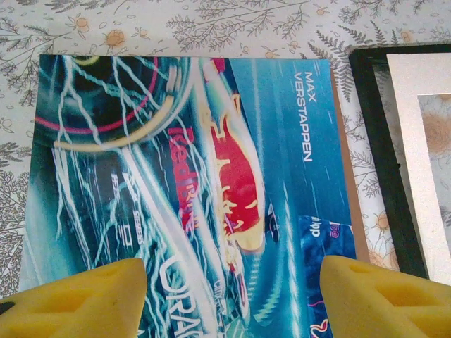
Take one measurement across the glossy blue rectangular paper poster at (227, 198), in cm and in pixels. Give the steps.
Actual size ≈ 30.0 cm
Edges: (28, 194), (348, 201)
Size in the image = √((348 - 28)² + (201 - 194)²) = 320 px
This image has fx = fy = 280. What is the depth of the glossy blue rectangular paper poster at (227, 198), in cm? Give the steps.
Distance = focal length × actual size / size in the image = 280 × 30.0 / 320 = 26.2 cm
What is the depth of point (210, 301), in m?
0.240
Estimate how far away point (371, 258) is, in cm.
26.6
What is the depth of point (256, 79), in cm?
29.0
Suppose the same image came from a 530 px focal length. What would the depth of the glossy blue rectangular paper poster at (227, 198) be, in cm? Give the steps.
Distance = focal length × actual size / size in the image = 530 × 30.0 / 320 = 49.7 cm
